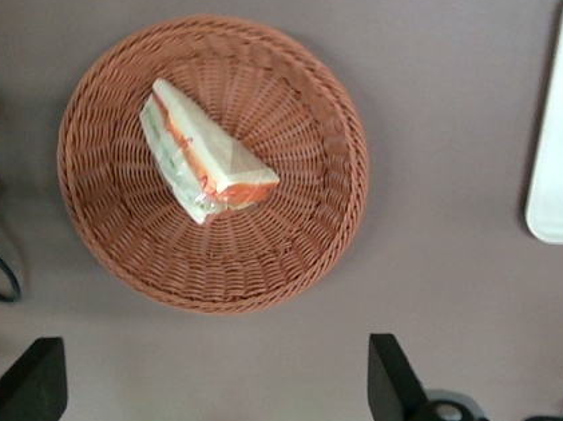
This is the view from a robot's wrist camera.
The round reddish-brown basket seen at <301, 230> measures 29 cm across.
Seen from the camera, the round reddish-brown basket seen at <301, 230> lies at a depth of 54 cm.
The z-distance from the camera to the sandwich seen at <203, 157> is 43 cm.
